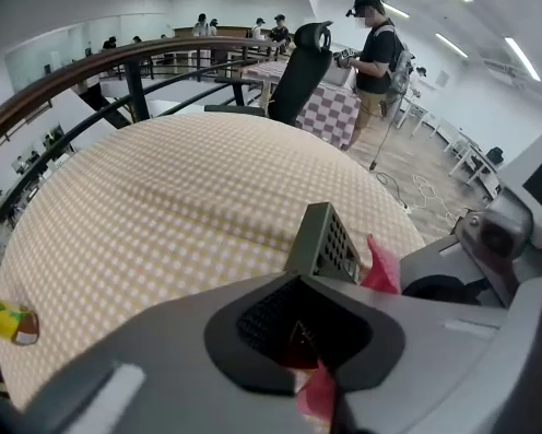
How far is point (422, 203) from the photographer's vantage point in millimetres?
1771

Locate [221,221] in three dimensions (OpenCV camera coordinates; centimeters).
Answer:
(-9.1, 0.9, 30.2)

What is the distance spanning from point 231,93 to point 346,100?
8.307 ft

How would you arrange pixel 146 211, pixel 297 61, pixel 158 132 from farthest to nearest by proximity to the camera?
pixel 297 61, pixel 158 132, pixel 146 211

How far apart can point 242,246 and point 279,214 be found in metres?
0.09

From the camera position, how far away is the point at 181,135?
428mm

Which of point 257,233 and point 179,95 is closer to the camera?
point 257,233

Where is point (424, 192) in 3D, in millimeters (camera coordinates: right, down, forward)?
(2399, -304, 1904)

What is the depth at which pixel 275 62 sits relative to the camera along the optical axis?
5.246 ft

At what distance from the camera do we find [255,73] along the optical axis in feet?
3.63

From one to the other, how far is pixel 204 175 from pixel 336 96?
54.91 inches

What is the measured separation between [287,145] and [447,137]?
6.86 metres

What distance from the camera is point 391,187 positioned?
188.1 centimetres

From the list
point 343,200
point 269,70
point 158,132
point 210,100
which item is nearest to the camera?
point 343,200

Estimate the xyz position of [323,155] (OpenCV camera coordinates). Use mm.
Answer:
(158, -184, 453)

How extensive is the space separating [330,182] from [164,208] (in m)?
0.38

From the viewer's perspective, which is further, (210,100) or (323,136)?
(210,100)

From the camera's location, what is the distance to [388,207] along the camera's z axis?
1.231 ft

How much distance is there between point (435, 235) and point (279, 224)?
7.823 feet

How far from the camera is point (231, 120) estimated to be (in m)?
0.49

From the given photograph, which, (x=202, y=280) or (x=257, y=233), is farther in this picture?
(x=257, y=233)

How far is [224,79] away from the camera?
0.94 metres

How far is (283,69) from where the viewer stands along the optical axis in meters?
1.35
